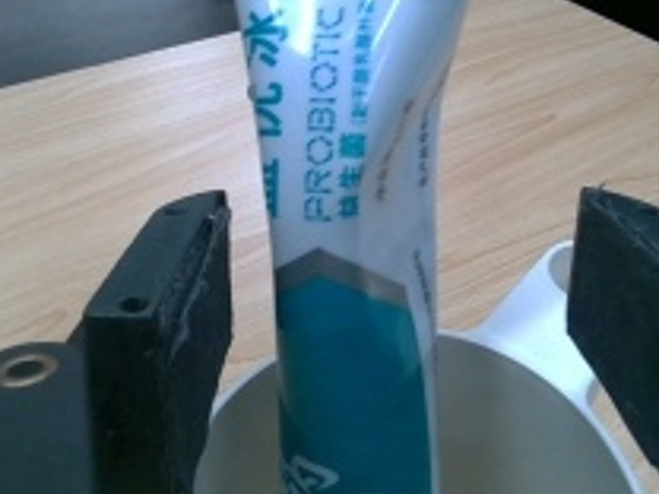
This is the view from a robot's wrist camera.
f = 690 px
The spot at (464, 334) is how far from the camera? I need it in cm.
Roughly 13.5 centimeters
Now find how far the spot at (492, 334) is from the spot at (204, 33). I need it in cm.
Roughly 176.3 centimeters
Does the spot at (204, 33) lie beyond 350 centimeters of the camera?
No
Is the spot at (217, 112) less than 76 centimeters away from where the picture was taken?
Yes
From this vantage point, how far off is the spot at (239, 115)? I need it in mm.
Roughly 372 millimeters
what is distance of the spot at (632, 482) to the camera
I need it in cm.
Roughly 11.4 centimeters
